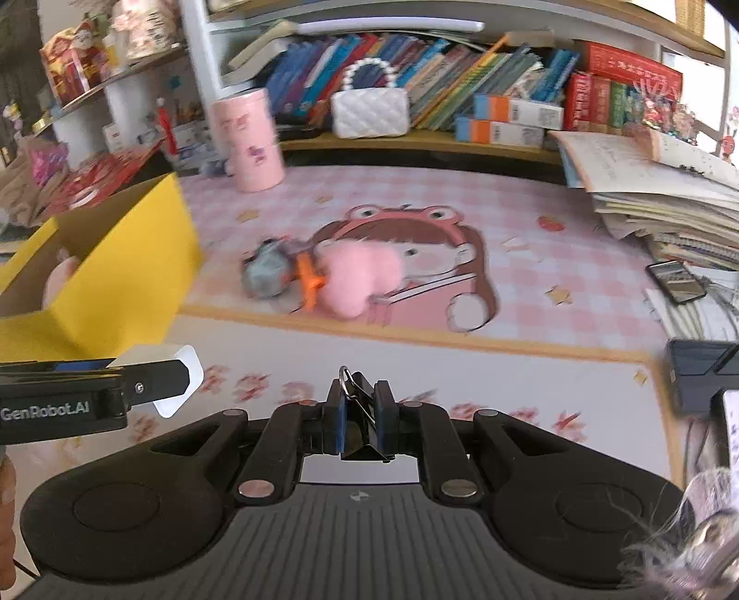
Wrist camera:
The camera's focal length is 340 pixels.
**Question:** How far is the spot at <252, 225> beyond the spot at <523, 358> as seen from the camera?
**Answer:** about 198 mm

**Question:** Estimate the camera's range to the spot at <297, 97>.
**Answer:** about 579 mm

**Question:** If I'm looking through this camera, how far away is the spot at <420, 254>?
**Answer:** about 355 mm

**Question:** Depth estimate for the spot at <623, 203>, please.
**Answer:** about 294 mm

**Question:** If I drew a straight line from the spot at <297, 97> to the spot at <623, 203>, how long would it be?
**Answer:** about 586 mm

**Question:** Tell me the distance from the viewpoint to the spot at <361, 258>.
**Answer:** about 275 mm

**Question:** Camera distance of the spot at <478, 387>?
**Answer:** about 233 mm

